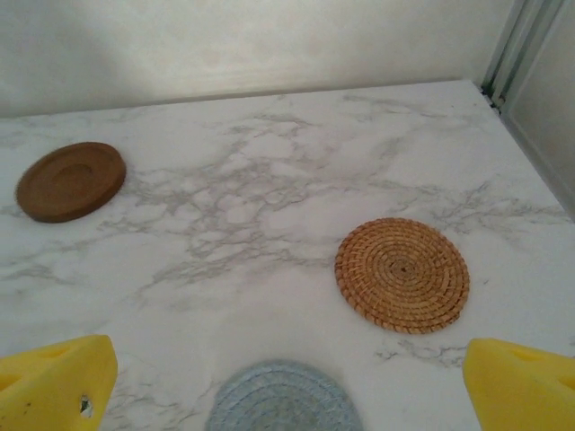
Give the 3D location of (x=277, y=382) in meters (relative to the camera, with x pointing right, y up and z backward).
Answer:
(-0.007, -0.114, -0.245)

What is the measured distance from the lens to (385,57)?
453 mm

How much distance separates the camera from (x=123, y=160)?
0.399 m

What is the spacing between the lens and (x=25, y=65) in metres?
0.423

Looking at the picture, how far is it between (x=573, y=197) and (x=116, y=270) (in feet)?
1.479

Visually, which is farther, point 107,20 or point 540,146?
point 540,146

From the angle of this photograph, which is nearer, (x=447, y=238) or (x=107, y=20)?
(x=447, y=238)

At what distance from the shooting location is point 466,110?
42.7 centimetres

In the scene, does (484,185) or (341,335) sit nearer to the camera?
(341,335)

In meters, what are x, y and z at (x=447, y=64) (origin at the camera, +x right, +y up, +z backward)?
(0.214, 0.205, -0.467)

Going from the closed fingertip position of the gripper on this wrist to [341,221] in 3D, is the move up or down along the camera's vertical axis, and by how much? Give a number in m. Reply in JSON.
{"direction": "up", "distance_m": 0.033}

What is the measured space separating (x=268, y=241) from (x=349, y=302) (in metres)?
0.090

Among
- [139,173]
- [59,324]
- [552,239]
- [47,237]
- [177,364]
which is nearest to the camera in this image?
[177,364]

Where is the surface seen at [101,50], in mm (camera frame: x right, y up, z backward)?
(-221, 199, -416)

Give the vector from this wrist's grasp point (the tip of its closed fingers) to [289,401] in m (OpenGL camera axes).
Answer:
(0.001, -0.088, -0.144)

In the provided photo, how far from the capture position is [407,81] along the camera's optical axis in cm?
48.2

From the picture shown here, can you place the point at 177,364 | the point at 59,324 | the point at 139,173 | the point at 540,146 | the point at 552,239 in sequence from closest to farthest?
the point at 177,364
the point at 59,324
the point at 552,239
the point at 139,173
the point at 540,146

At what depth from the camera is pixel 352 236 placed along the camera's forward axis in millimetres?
315

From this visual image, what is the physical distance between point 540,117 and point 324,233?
1.064 feet

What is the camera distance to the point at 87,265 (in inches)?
12.33

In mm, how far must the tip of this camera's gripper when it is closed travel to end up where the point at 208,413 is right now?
180

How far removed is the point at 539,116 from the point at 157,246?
46.5 cm

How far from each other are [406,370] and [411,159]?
0.725 ft

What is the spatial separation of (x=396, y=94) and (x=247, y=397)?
0.391 meters

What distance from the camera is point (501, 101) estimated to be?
0.473 metres

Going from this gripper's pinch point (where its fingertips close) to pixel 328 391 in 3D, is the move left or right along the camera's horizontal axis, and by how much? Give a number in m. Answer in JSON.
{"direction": "right", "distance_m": 0.027}

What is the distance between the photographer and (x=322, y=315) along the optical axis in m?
0.275
